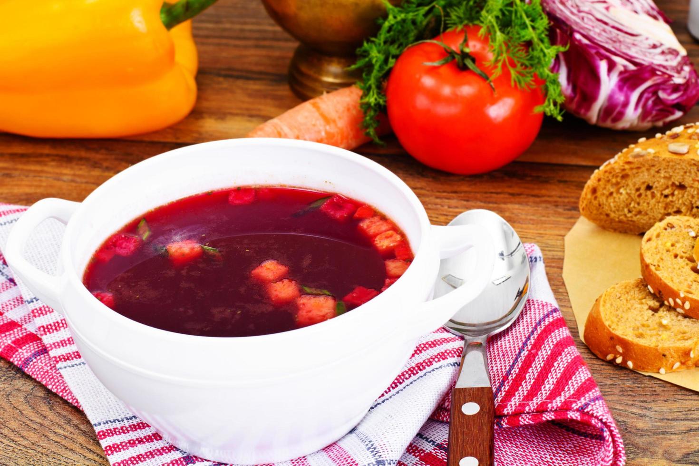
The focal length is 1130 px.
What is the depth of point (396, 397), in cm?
44.7
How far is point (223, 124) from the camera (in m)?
0.68
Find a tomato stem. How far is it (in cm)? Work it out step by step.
Position in the image: (459, 58)
Endpoints: (420, 40), (494, 86)
Apparent span = √((494 - 420)² + (86 - 40)²) = 87 px
Actual span ≈ 4.6 cm
Depth = focal length · actual span / apparent span = 1130 · 4.6 / 87 = 59.7 cm
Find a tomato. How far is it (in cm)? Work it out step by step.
Position in the image: (460, 108)
Endpoints: (391, 73), (529, 143)
Apparent span = √((529 - 391)² + (143 - 73)²) = 155 px
Actual span ≈ 8.2 cm
Depth = focal length · actual span / apparent span = 1130 · 8.2 / 155 = 59.8 cm
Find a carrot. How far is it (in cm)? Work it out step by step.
Position in the image: (323, 121)
Endpoints: (247, 135), (384, 117)
Apparent span = √((384 - 247)² + (135 - 117)²) = 138 px
Actual span ≈ 7.9 cm
Depth = focal length · actual span / apparent span = 1130 · 7.9 / 138 = 64.7 cm
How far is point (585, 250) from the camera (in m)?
0.56
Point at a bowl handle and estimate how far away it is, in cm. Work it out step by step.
Position in the image: (465, 290)
Endpoints: (421, 335), (478, 225)
Apparent span = √((478 - 421)² + (335 - 225)²) = 124 px
Actual span ≈ 4.4 cm
Depth = focal length · actual span / apparent span = 1130 · 4.4 / 124 = 40.1 cm
